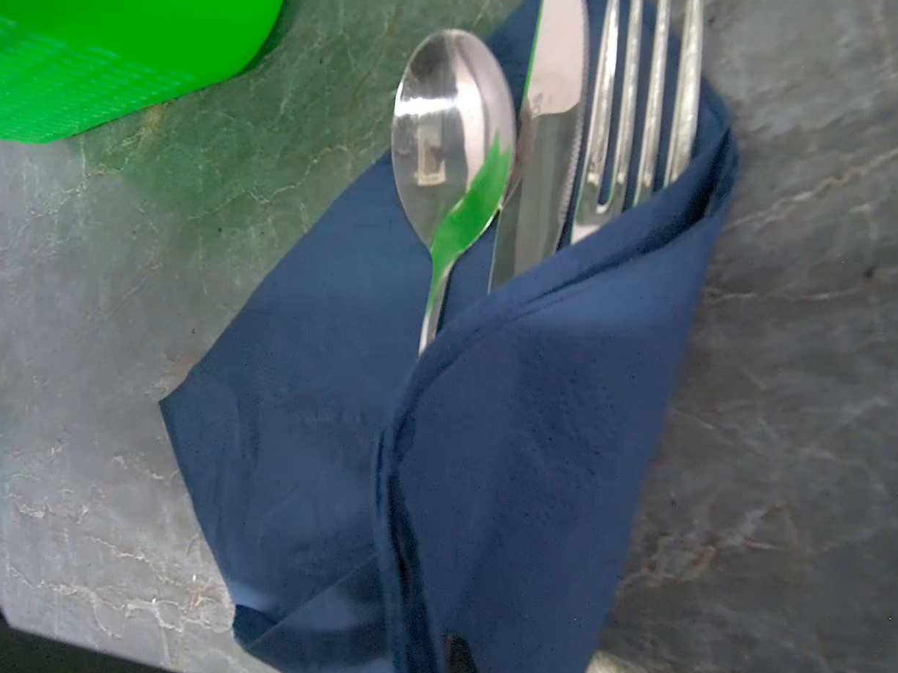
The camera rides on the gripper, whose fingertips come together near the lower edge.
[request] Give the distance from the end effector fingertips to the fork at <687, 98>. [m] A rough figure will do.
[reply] 0.12 meters.
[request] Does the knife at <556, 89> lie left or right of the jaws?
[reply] Right.
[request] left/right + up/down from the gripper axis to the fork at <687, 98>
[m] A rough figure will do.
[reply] 0.05 meters right, 0.09 meters up.
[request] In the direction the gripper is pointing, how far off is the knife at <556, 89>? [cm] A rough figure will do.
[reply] 7 centimeters.
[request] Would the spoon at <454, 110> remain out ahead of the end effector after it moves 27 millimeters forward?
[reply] Yes.
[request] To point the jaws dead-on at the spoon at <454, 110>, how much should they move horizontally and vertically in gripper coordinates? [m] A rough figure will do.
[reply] 0.01 meters right, 0.09 meters up.
